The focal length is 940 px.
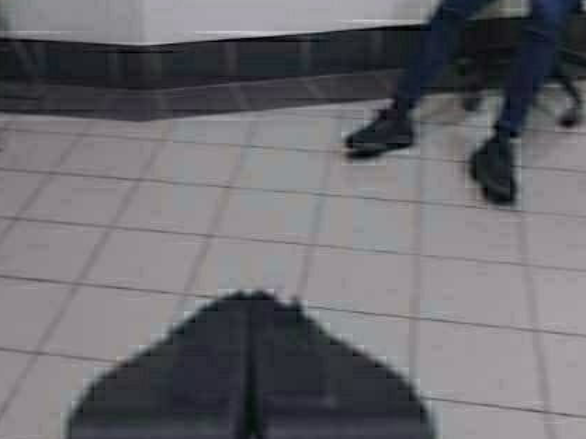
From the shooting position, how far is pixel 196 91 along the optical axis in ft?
10.238

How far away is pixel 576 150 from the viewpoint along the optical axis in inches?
110.14

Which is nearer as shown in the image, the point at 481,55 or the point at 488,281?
the point at 488,281

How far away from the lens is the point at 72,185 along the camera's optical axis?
8.596 ft

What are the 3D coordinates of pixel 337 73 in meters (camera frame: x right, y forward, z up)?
(0.154, 3.244, 0.502)

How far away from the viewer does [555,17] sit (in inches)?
101.55

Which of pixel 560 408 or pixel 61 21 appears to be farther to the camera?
pixel 61 21

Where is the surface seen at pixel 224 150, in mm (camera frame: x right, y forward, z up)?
(-206, 2793, 205)

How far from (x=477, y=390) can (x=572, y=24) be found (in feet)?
6.245

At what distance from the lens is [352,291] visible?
2201 millimetres

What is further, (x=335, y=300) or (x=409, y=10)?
(x=409, y=10)

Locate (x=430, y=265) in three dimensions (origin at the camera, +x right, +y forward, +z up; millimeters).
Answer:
(337, 2285, -114)

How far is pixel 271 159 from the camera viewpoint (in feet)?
9.026

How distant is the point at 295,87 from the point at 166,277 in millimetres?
1124

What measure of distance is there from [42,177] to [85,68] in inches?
23.17

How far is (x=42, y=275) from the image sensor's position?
225.5cm

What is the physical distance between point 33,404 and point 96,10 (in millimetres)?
1549

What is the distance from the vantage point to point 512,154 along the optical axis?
8.432ft

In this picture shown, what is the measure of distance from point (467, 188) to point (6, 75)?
1.615 metres

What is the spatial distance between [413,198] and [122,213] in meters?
0.790

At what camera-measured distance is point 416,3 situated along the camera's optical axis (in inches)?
125.71
